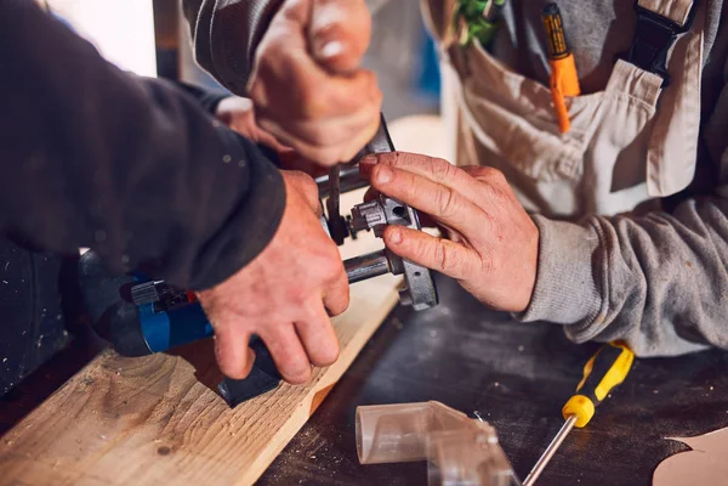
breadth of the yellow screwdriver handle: 2.8 centimetres.
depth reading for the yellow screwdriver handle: 79.1 centimetres.
